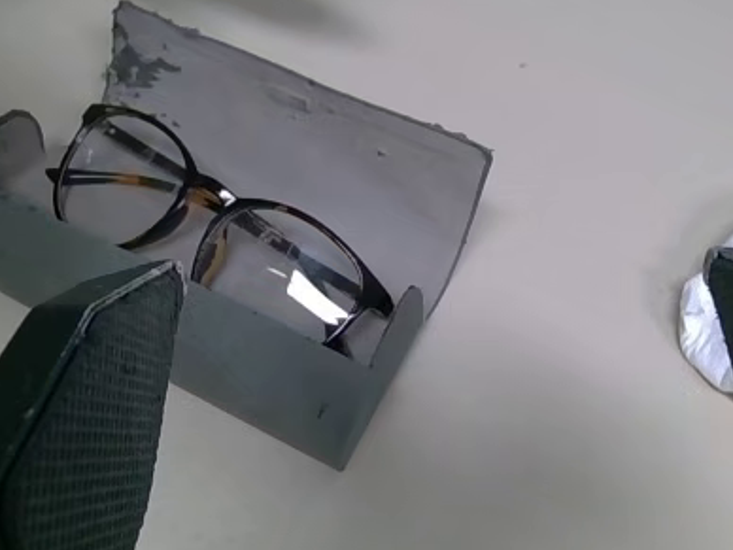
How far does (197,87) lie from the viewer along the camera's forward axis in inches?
11.13

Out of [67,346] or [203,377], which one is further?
[203,377]

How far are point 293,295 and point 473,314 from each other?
2.39 inches

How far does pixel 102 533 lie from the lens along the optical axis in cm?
7.5

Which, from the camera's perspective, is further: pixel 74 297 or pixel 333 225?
pixel 333 225

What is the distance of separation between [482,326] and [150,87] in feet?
0.538

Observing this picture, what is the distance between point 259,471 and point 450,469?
5.3 cm

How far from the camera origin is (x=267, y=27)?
35.5 cm

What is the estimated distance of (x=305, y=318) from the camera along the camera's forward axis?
0.797ft

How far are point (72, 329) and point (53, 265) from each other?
15.7cm

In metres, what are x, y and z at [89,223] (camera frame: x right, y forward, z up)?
(-0.097, 0.262, 0.018)

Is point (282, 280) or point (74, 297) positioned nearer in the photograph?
point (74, 297)

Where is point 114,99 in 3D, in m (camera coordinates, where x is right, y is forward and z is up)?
(-0.105, 0.308, 0.074)

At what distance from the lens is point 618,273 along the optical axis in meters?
0.275

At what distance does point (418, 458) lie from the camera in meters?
0.214

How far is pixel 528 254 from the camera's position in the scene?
274mm

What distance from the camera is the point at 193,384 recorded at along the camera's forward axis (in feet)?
0.713

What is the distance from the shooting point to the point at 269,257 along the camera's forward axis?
10.22 inches

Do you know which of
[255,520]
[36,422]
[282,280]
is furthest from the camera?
[282,280]

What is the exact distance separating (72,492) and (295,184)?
21.3cm

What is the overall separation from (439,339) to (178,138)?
0.130 m

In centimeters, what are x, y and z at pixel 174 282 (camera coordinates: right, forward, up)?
(-2.6, 10.0, -0.1)

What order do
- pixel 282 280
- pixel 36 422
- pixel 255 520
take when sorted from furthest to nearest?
pixel 282 280 > pixel 255 520 > pixel 36 422
